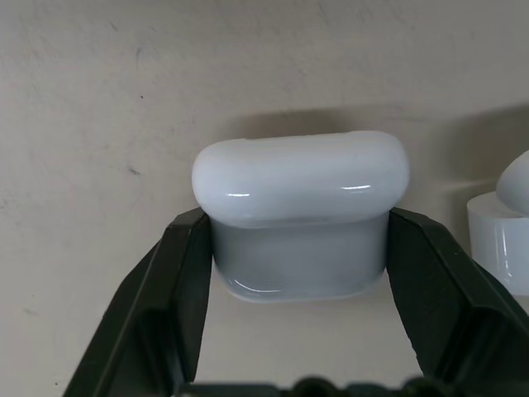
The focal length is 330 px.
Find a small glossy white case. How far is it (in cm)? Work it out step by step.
Location: (301, 217)
Opposite edges: (211, 224), (388, 211)
Size in the image = √((388 − 211)² + (224 − 211)²) = 177 px
True size ≈ 4.5 cm
Depth = focal length × true size ÷ size in the image = 330 × 4.5 ÷ 177 = 8.4 cm
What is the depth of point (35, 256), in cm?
11.4
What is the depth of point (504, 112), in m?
0.10
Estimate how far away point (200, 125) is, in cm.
9.8
